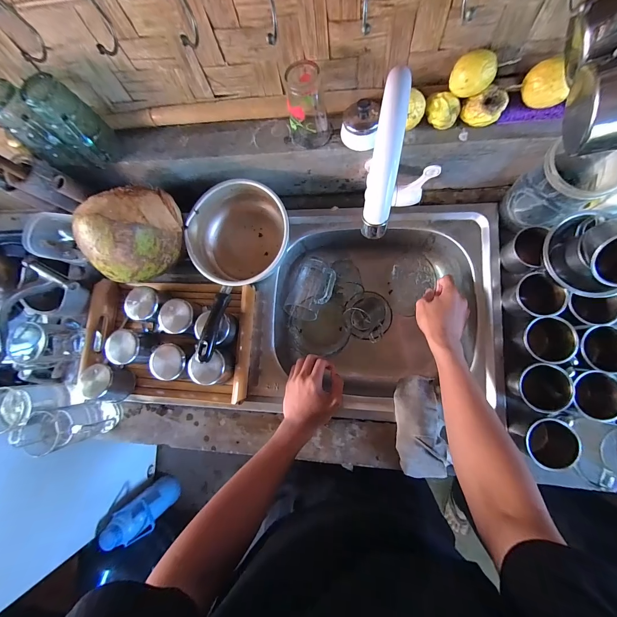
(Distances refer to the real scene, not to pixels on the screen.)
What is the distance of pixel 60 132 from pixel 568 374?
34.56 inches

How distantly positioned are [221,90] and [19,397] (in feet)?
2.107

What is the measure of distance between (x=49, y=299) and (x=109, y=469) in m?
0.946

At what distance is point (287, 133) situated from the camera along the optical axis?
19.31 inches

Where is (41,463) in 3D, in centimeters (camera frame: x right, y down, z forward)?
(-86.7, 50.4, 92.8)

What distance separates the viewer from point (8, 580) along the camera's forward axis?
2.819ft

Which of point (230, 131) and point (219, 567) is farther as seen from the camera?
point (230, 131)

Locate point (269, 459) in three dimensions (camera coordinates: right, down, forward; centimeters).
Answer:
(-5.7, 22.2, 41.9)

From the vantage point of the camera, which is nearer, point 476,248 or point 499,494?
point 499,494

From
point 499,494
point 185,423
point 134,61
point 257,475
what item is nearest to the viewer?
point 499,494

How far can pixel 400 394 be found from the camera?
50.8cm

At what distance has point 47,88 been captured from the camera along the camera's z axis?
0.429 metres

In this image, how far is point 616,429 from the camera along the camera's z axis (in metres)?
0.405

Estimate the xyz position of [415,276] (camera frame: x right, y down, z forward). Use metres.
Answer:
(0.226, -0.067, 0.601)

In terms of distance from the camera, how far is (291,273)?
0.646 m

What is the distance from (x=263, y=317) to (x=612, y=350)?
0.597 meters

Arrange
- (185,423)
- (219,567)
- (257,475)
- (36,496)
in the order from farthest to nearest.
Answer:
(36,496) > (185,423) > (257,475) > (219,567)

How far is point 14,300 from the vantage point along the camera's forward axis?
52.9cm

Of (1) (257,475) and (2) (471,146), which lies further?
(2) (471,146)

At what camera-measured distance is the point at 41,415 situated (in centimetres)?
49.3

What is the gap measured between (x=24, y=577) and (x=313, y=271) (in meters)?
1.322

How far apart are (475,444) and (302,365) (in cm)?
28.2

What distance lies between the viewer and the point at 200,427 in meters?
0.563
